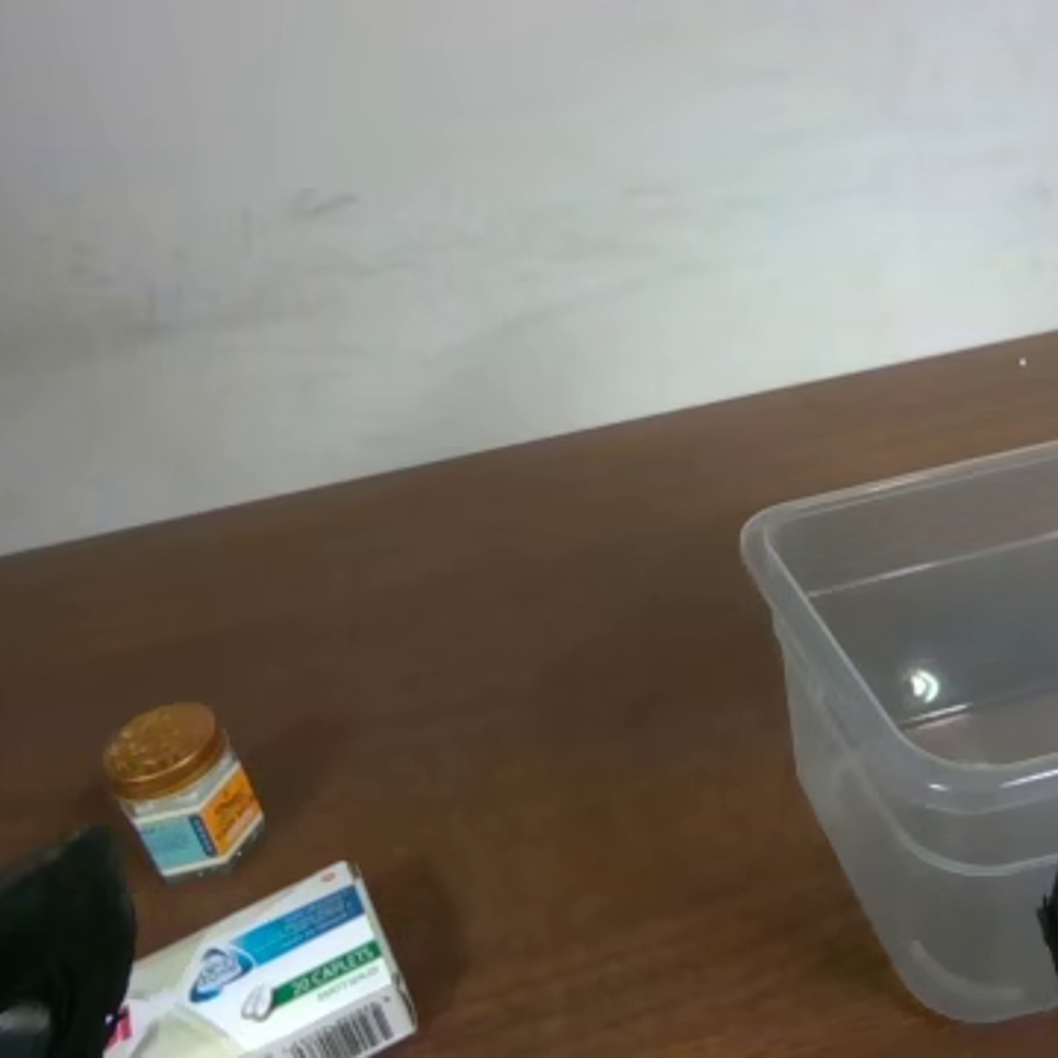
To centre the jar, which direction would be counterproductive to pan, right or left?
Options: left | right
right
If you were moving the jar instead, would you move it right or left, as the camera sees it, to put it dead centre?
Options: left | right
right
